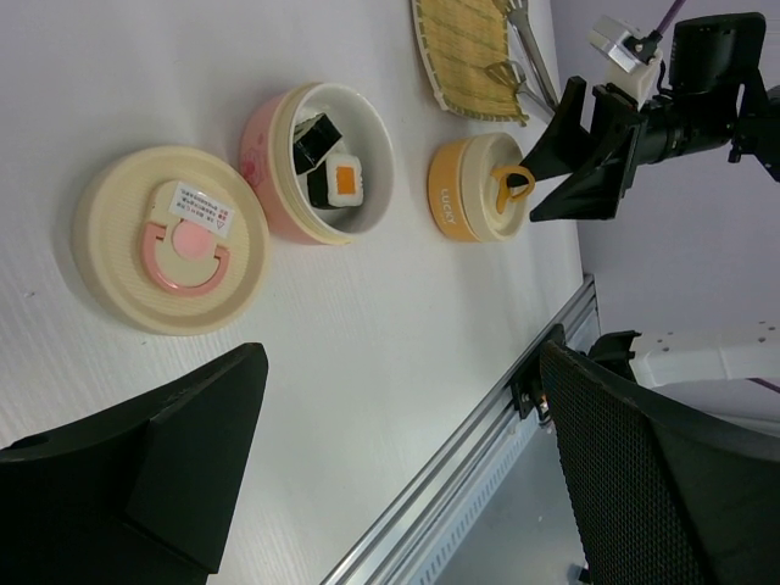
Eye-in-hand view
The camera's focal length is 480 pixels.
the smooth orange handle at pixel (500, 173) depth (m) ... 0.504
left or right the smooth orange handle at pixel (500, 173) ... right
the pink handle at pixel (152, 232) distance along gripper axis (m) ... 0.119
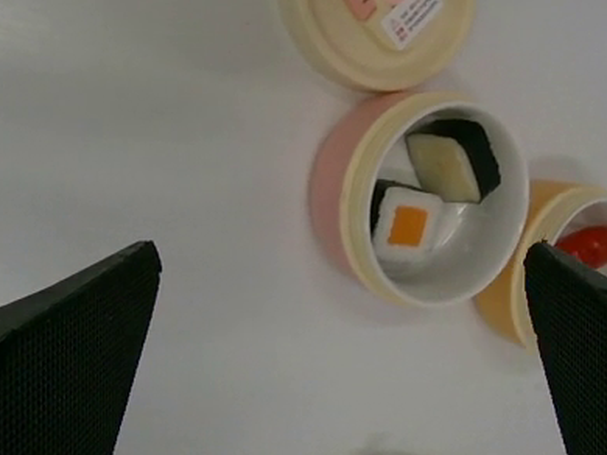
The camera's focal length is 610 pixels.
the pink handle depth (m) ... 0.312
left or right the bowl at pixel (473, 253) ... right
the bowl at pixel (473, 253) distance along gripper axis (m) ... 0.109
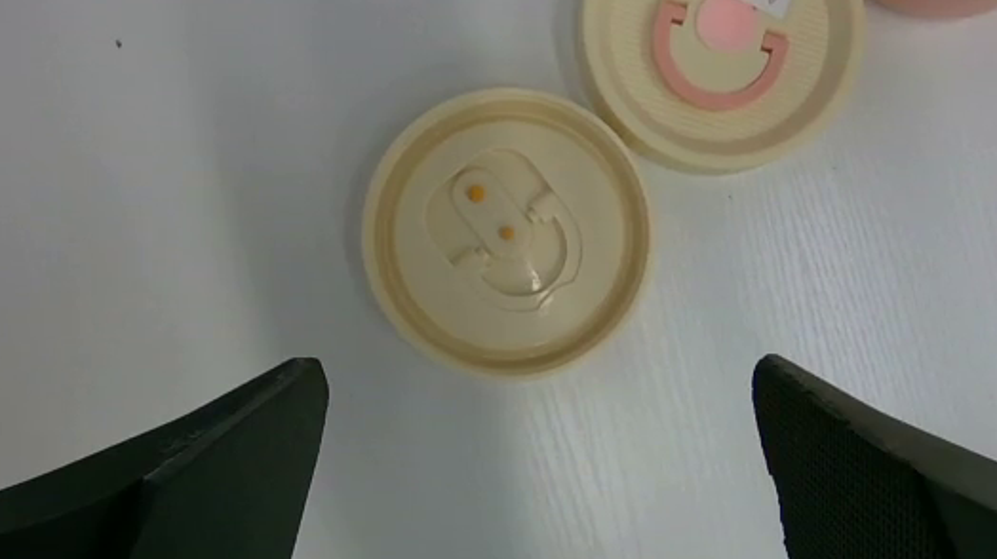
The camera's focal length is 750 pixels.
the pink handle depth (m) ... 0.295
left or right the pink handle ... right
